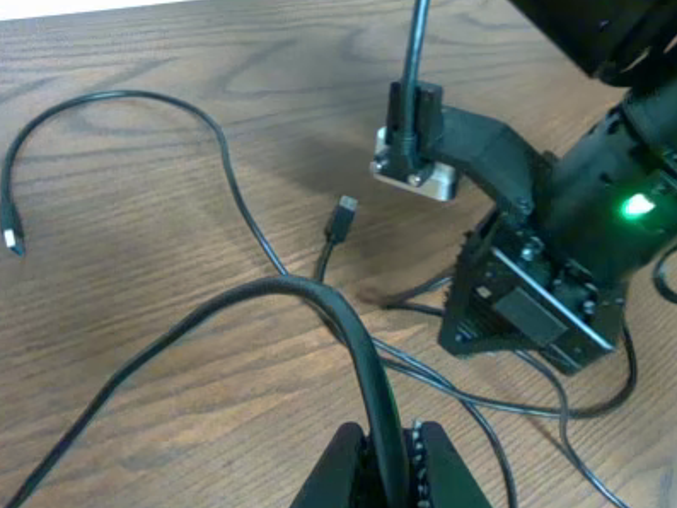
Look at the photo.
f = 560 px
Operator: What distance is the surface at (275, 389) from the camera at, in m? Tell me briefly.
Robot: The distance between the lens and the surface at (275, 389) is 0.345 metres.
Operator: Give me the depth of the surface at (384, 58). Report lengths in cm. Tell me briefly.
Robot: Relative to the camera, the surface at (384, 58) sits at a depth of 52.7 centimetres.
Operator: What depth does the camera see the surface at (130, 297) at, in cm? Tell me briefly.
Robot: The surface at (130, 297) appears at a camera distance of 35.2 centimetres.
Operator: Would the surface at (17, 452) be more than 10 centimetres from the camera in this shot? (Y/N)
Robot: Y.
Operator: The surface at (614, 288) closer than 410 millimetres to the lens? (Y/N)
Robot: Y.
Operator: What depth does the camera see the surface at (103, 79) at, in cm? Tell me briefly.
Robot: Relative to the camera, the surface at (103, 79) sits at a depth of 42.9 centimetres.
